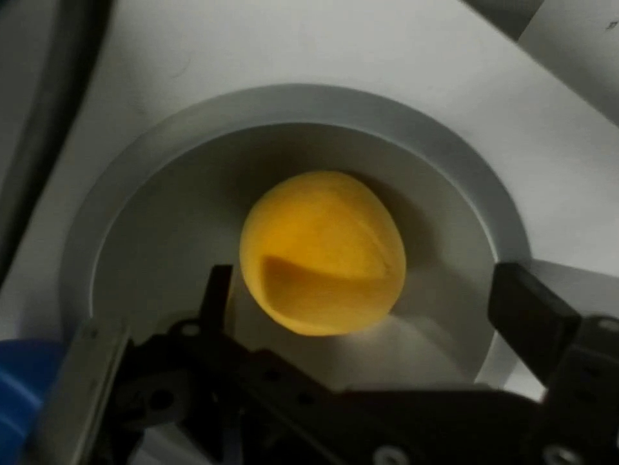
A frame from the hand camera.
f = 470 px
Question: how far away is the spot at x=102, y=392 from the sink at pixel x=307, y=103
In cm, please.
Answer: 9.7 cm

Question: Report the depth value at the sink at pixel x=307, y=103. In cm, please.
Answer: 14.4 cm

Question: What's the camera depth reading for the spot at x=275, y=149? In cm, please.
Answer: 15.2 cm

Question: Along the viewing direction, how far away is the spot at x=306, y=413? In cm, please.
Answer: 8.2 cm

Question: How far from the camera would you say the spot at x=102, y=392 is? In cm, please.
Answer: 9.0 cm

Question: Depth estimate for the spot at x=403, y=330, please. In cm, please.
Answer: 18.5 cm

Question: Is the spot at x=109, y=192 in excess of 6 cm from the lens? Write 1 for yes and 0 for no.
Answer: 1

